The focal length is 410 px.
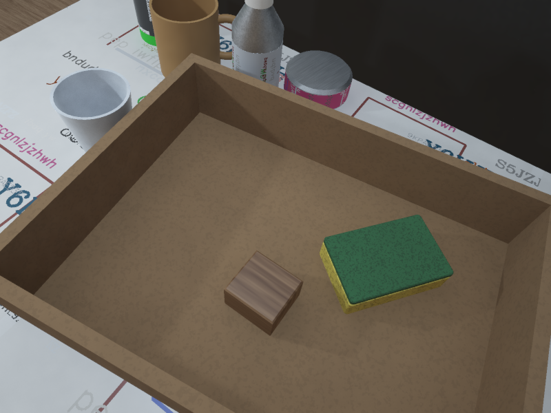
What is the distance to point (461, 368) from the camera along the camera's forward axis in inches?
14.01

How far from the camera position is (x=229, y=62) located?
1.865 ft

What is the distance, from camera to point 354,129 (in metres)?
0.412

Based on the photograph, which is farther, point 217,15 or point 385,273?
point 217,15

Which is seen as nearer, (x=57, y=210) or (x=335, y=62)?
(x=57, y=210)

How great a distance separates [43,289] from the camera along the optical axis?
368 millimetres

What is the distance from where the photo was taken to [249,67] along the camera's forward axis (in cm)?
46.9

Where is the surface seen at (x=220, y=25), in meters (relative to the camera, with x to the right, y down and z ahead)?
(-0.082, -0.268, 0.614)

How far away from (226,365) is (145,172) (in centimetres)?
22.3

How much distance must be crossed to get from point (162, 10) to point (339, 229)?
34.7cm

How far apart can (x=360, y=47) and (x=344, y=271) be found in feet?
1.751

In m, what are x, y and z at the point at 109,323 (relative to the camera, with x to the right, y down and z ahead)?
(-0.143, 0.100, 0.356)

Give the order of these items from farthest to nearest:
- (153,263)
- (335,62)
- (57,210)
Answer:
(335,62), (153,263), (57,210)

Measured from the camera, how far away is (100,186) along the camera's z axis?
15.24 inches

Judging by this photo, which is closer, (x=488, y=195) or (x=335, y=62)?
(x=488, y=195)

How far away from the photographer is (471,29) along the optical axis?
0.627 metres

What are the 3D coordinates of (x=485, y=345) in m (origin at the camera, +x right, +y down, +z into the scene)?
(0.187, 0.124, 0.369)

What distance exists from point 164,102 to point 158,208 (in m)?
0.109

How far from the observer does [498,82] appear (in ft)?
2.159

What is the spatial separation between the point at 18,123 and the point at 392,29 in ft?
1.900

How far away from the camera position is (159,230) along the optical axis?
0.410 m

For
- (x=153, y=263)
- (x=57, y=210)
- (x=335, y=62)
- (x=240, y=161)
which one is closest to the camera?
(x=57, y=210)

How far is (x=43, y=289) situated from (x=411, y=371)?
32.9cm
